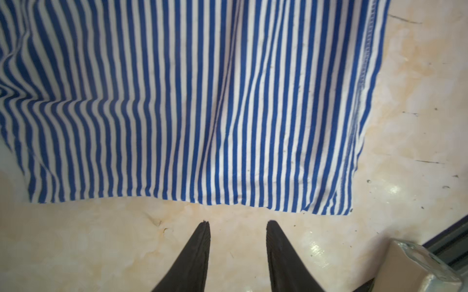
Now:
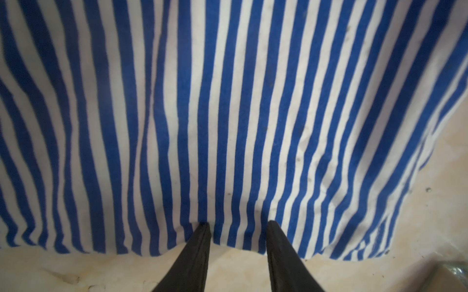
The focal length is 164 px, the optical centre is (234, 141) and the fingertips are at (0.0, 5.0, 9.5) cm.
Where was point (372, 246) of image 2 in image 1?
[339, 205]
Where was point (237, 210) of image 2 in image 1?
[253, 182]
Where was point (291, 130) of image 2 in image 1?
[279, 135]
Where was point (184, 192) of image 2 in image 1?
[226, 171]
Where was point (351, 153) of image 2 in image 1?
[316, 147]
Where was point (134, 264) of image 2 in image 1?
[192, 215]
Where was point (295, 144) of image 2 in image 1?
[281, 142]
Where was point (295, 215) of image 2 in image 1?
[287, 185]
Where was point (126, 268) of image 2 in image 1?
[187, 218]
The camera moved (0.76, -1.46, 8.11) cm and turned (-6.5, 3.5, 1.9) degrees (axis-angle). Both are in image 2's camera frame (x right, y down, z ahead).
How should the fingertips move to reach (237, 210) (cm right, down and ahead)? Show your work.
Same point in image 1: (253, 182)
Lens distortion: small
Corrected for the turn = (253, 182) rotated by (6.5, -3.5, -1.9) degrees = (244, 162)
Disparity in y = 162 - 210 = -48 px
Pixels from centre = 162 - 141 = 21 px
Depth = (focal length * move down - pixels from centre * move ahead) / disparity = (164 * (-1.46) - 21 * 8.11) / (-48) = (-239.44 - 170.31) / (-48) = -409.75 / (-48) = 8.5 cm
Right of the camera ≈ 0.1 cm
Down from the camera ≈ 3.4 cm
Offset = (right, down, depth) - fingertips = (0.1, 3.4, 8.5) - (0.0, 5.0, 9.5) = (0.1, -1.6, -1.0) cm
Between the fingers? no
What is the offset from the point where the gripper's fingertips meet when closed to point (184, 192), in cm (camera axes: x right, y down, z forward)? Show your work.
Same point in image 1: (226, 171)
Lens distortion: small
Corrected for the turn = (226, 171) rotated by (6.5, -3.5, -1.9) degrees = (217, 153)
Disparity in y = 153 - 192 = -39 px
Pixels from centre = 153 - 141 = 12 px
Depth = (focal length * move down - pixels from centre * move ahead) / disparity = (164 * (-1.46) - 12 * 8.11) / (-39) = (-239.44 - 97.32) / (-39) = -336.76 / (-39) = 8.6 cm
Right of the camera ≈ -2.6 cm
Down from the camera ≈ 2.5 cm
Offset = (right, down, depth) - fingertips = (-2.6, 2.5, 8.6) - (0.0, 5.0, 9.5) = (-2.6, -2.5, -0.9) cm
Between the fingers? no
